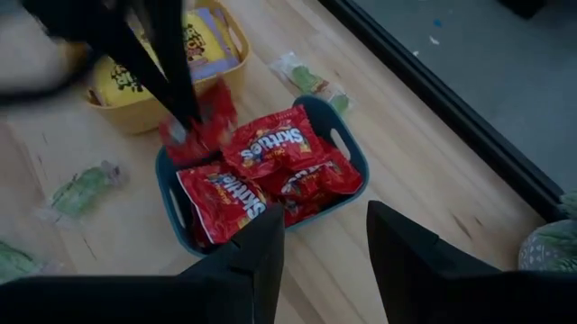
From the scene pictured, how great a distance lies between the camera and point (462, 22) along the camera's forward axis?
5.747ft

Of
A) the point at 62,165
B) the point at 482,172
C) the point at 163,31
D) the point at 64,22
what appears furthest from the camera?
the point at 482,172

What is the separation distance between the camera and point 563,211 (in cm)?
28.6

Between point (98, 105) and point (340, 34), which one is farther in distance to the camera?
point (340, 34)

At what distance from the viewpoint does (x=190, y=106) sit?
0.547 ft

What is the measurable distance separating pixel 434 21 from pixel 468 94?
1.777 feet

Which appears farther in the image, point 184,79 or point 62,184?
point 62,184

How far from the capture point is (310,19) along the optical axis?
15.35 inches

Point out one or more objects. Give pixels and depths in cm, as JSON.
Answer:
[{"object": "blue tray", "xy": [347, 135], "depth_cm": 25.1}]

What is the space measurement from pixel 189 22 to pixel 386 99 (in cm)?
22.9

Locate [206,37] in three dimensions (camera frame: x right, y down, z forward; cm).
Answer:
(-8.2, -12.2, 28.3)

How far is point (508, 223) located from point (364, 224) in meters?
0.153

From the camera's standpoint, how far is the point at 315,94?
0.327 m

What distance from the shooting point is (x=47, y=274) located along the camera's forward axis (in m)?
0.231

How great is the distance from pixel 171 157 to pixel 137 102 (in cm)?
8.9

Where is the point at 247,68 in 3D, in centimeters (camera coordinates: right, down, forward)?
(-5.1, -11.1, 34.2)

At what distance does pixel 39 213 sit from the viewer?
9.79 inches

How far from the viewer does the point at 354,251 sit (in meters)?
0.266
